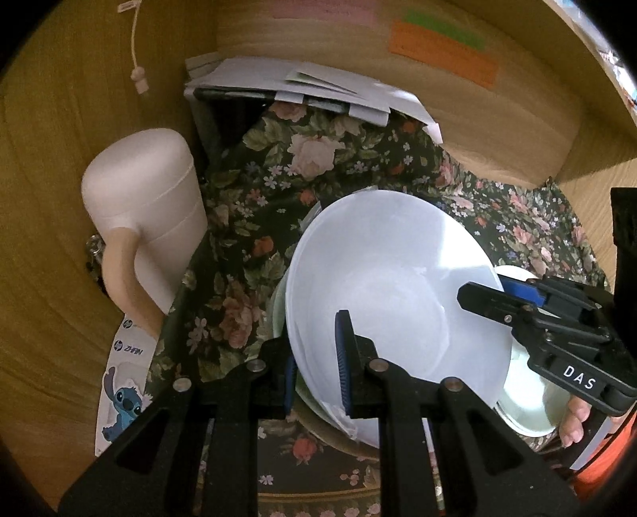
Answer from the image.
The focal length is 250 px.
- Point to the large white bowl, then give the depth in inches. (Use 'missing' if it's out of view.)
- <390, 286>, 6 inches
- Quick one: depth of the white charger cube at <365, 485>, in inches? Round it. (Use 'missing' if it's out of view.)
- missing
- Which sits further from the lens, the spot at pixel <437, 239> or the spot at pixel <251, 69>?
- Looks like the spot at pixel <251, 69>.
